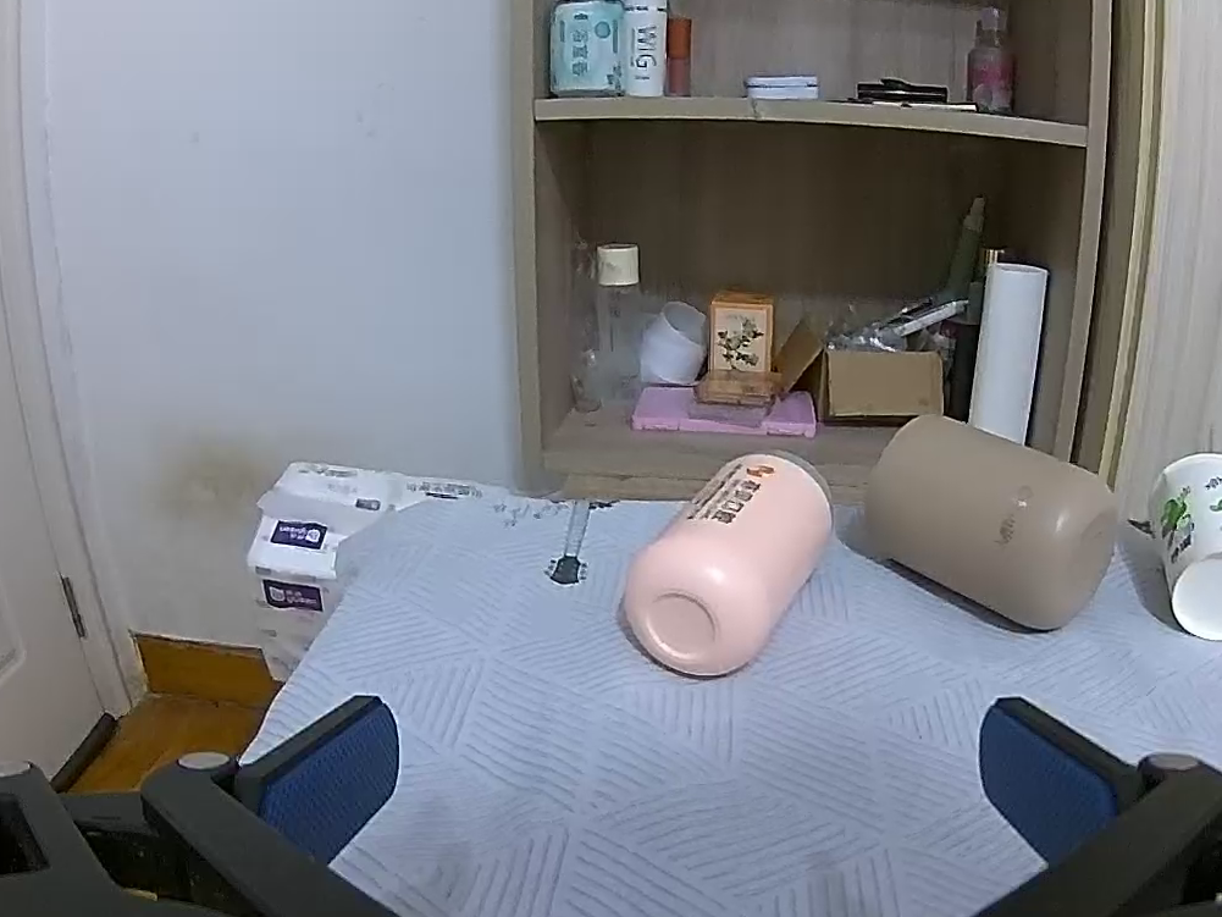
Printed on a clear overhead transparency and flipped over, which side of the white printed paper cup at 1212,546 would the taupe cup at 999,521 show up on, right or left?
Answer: right
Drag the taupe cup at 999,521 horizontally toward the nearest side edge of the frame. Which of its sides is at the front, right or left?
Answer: right
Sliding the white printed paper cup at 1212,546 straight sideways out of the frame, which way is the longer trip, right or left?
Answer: left
